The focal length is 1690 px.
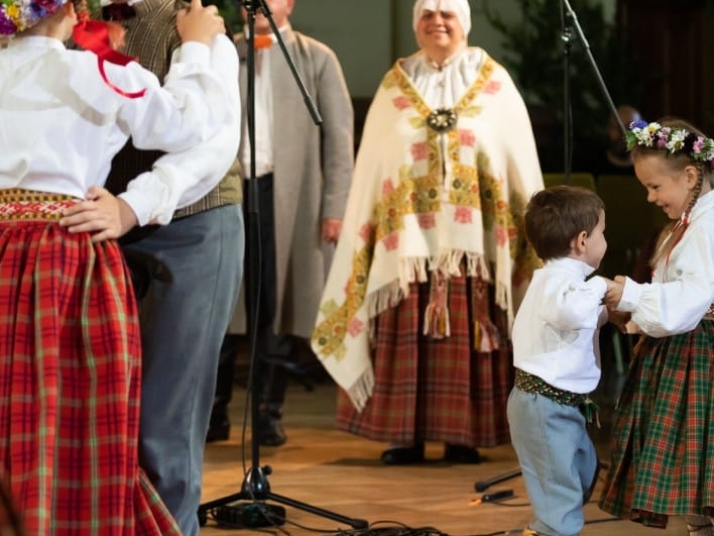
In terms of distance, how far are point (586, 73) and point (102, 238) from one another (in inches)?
358

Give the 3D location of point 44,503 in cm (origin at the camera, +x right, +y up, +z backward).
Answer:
(-48, -36, -260)

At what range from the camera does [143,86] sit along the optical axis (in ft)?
8.94

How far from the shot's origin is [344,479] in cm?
552

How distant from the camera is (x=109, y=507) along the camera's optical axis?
270cm

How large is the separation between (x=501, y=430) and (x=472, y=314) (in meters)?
0.41

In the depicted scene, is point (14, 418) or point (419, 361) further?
point (419, 361)

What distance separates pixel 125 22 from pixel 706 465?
170cm

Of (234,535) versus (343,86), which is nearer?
(234,535)

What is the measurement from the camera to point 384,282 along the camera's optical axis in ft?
18.9

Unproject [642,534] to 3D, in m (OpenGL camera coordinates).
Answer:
(0.77, -0.72, -4.57)

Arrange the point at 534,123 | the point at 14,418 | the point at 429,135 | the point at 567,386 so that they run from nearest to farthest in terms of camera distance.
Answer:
the point at 14,418 < the point at 567,386 < the point at 429,135 < the point at 534,123

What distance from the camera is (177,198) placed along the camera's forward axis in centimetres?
287

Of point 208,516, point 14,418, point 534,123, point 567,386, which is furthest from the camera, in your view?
point 534,123

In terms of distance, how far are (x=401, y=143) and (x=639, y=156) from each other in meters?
1.74

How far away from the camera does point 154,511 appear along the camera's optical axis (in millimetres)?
2824

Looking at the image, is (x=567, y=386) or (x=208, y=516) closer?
(x=567, y=386)

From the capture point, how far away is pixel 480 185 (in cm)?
574

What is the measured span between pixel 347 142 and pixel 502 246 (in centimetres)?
101

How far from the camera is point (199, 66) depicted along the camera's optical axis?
116 inches

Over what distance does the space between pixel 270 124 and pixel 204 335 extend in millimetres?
3480

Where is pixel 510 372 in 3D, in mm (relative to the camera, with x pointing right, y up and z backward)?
(530, -361, -5851)

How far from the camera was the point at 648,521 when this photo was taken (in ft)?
13.0
